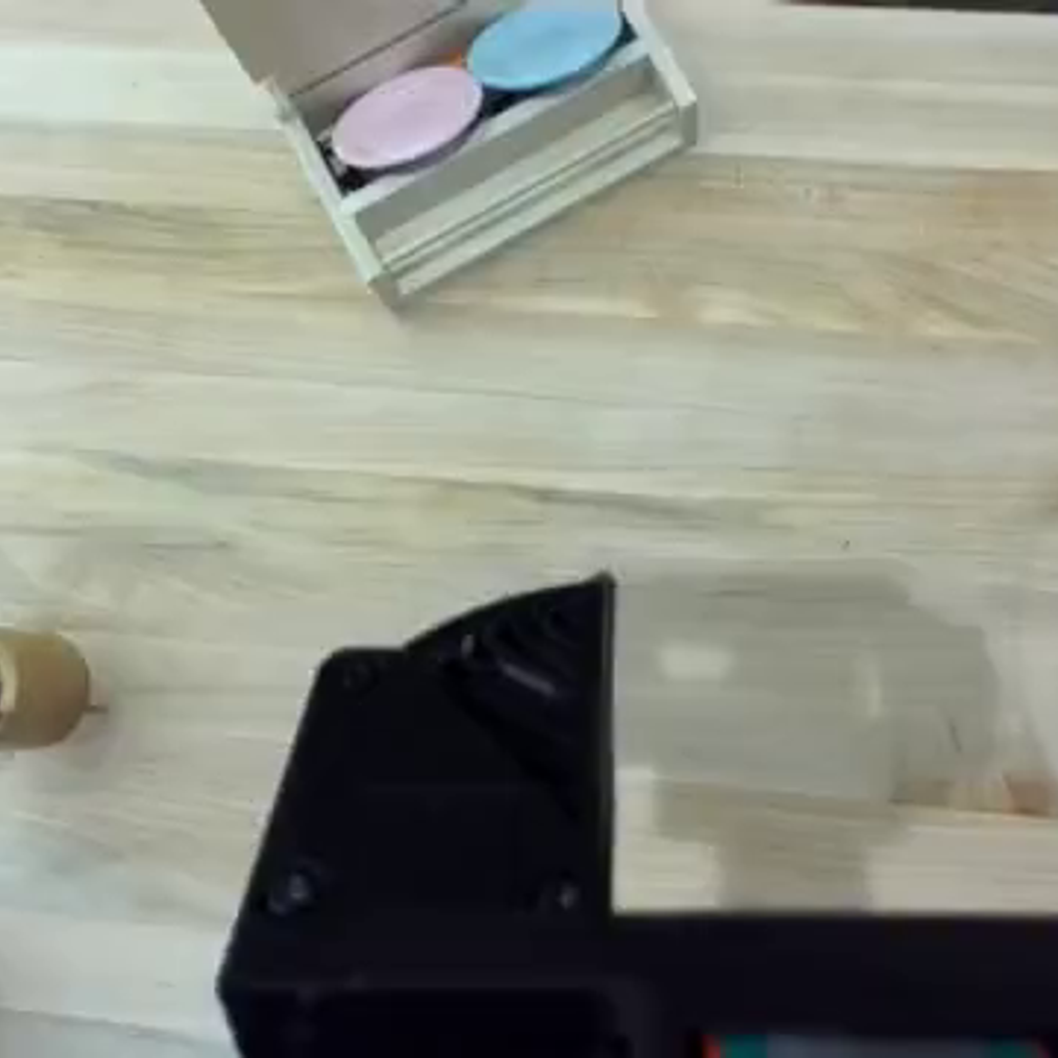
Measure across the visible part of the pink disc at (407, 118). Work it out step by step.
True span: about 7.9 cm
Edge pixels: (336, 154), (478, 83)
Span in pixels = sqrt((478 - 336)^2 + (154 - 83)^2) = 159 px
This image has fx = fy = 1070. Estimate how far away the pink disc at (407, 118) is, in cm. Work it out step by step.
Depth = focal length * true span / span in pixels = 1070 * 7.9 / 159 = 53.2 cm
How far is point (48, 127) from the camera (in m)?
0.598
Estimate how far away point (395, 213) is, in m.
0.540
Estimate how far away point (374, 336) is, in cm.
56.1
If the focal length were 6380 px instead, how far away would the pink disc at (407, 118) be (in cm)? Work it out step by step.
Depth = focal length * true span / span in pixels = 6380 * 7.9 / 159 = 317.0 cm
